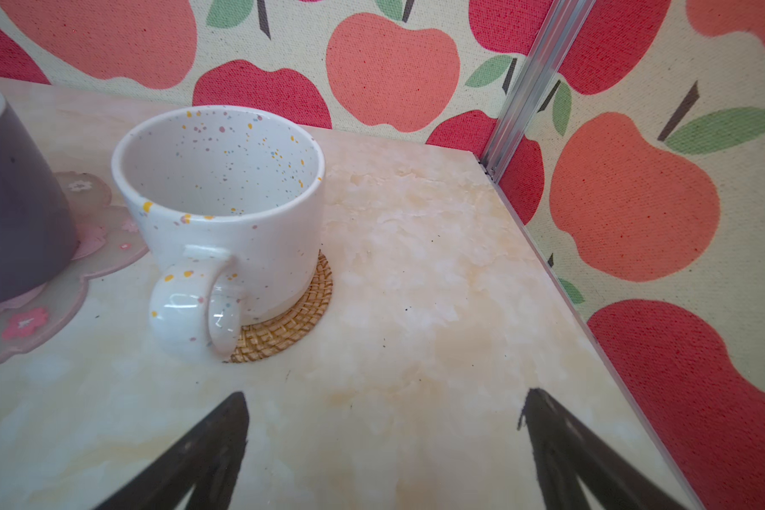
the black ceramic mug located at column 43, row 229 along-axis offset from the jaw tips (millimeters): 88
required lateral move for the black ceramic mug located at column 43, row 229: left
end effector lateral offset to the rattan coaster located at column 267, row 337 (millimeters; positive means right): -75
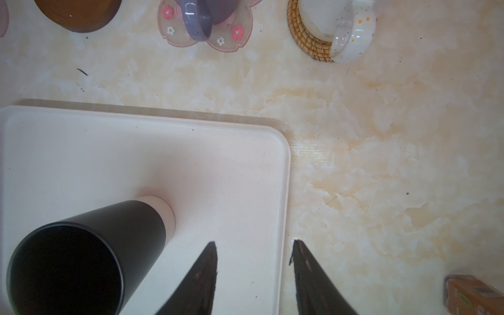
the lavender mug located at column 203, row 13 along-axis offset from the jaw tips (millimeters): 142
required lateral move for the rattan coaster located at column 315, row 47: right
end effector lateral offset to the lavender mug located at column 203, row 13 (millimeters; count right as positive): -49
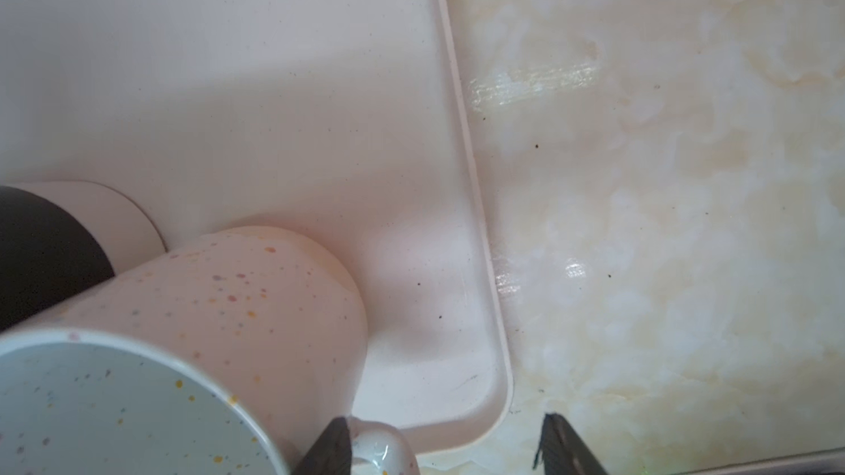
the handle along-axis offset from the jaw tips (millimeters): 7
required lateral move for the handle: left
